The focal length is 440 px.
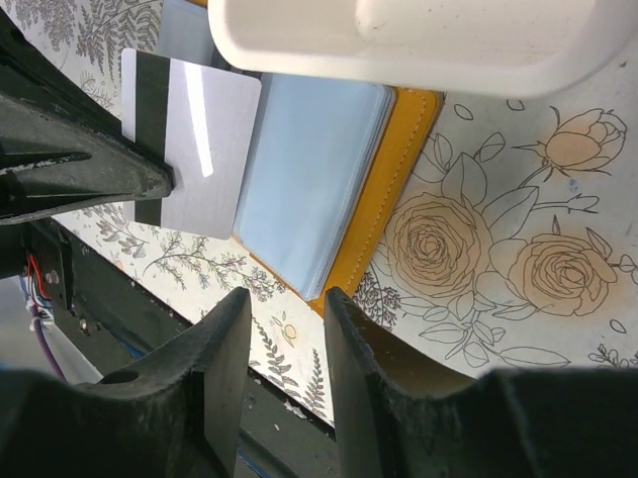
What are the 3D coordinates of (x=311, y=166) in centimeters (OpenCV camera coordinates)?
(-0.3, -2.9, 17.2)

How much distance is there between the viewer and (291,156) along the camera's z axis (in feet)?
0.584

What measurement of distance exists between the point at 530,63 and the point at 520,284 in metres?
0.088

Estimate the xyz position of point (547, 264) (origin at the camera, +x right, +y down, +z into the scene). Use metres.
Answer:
(0.070, 0.008, 0.140)

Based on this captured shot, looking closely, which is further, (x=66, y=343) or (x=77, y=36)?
(x=66, y=343)

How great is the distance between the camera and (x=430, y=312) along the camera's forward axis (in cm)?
16.8

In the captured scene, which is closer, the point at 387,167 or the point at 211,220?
the point at 387,167

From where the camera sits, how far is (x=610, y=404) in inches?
1.29

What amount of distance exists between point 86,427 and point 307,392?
0.637 ft

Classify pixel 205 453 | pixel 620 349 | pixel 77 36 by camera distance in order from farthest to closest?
1. pixel 77 36
2. pixel 620 349
3. pixel 205 453

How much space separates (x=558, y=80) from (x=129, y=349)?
34.3 cm

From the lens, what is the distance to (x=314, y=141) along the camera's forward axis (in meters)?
0.169

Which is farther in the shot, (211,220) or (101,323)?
(101,323)

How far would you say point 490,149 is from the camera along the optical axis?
143 mm

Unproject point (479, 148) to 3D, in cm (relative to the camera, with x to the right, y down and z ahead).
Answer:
(5.1, -2.9, 14.4)

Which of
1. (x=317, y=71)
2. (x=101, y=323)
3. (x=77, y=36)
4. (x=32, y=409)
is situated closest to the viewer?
(x=32, y=409)

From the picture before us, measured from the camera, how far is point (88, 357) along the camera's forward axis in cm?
39.4

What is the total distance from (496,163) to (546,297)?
0.148 feet

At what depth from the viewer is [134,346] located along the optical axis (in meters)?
0.335

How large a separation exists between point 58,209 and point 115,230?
0.443 ft

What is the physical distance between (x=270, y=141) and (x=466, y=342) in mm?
110

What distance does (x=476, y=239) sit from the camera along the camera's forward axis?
0.497ft

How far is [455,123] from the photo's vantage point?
14.8 cm
